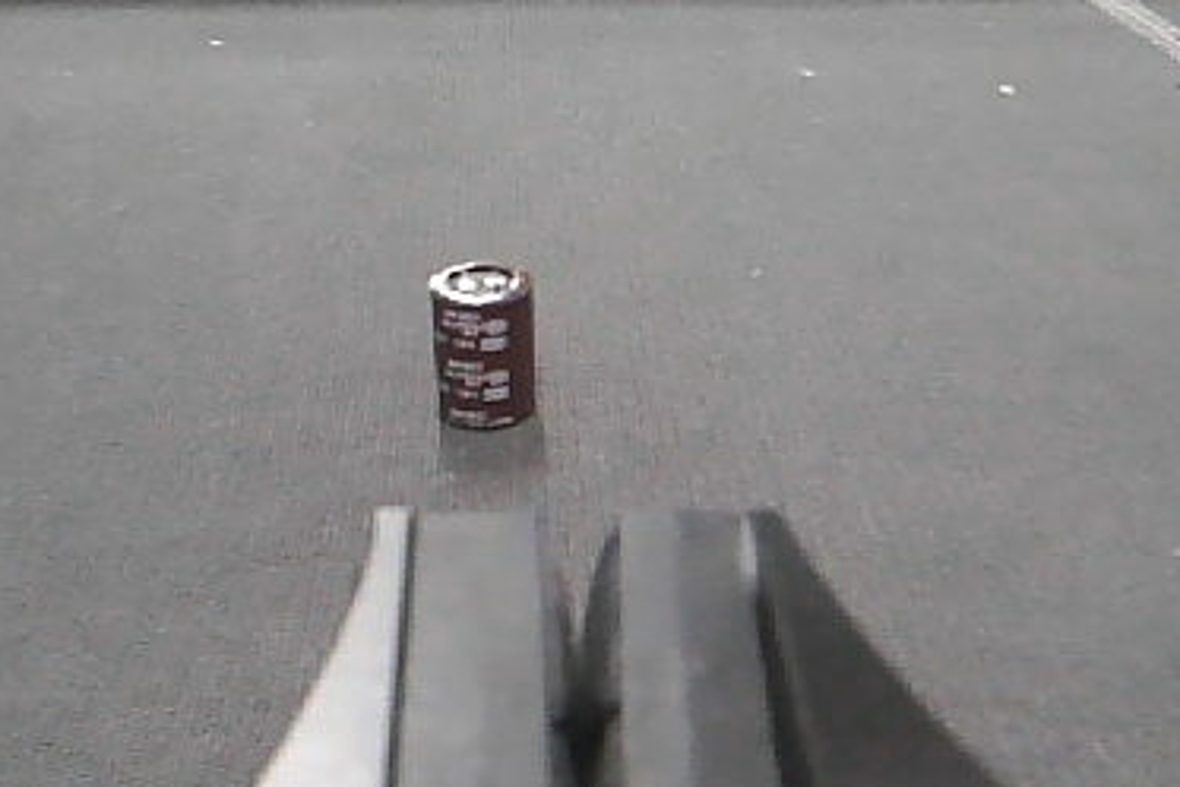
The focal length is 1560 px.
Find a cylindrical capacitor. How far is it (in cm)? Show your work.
Pixel: (485, 333)
Edges: (482, 263), (482, 428)
Size in pixels = 428 - 263 = 165 px
Physical size ≈ 4.9 cm
Distance from the camera = focal length · physical size / size in pixels = 1560 · 4.9 / 165 = 46.3 cm
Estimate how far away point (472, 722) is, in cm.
8.9
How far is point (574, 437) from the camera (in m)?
0.442
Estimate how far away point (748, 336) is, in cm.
49.9
